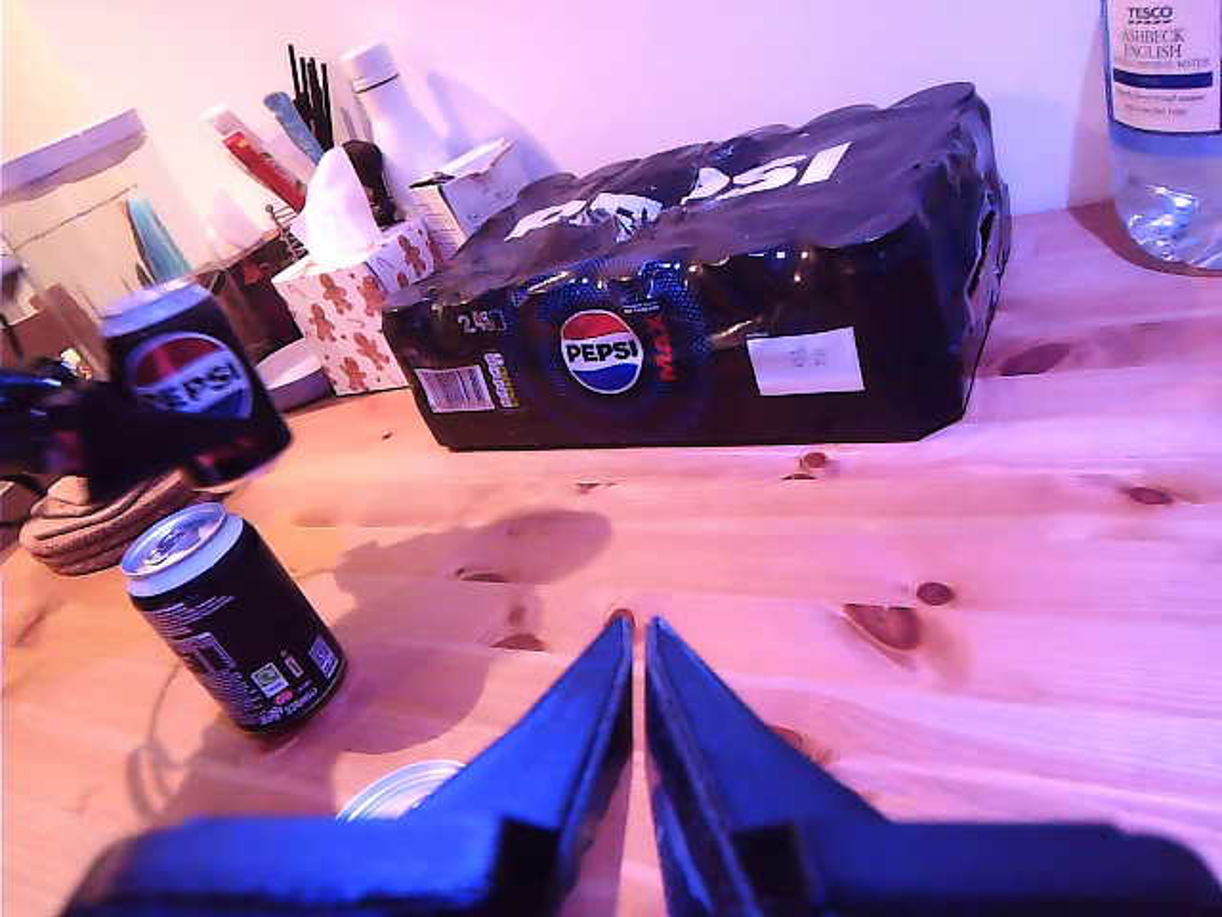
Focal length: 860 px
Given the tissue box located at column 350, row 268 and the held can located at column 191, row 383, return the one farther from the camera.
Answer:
The tissue box.
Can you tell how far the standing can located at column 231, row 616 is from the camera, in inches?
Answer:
Roughly 16.7 in.
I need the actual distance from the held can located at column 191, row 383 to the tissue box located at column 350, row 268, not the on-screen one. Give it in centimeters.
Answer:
Roughly 29.2 cm.
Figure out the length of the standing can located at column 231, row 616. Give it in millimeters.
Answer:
Roughly 128 mm.
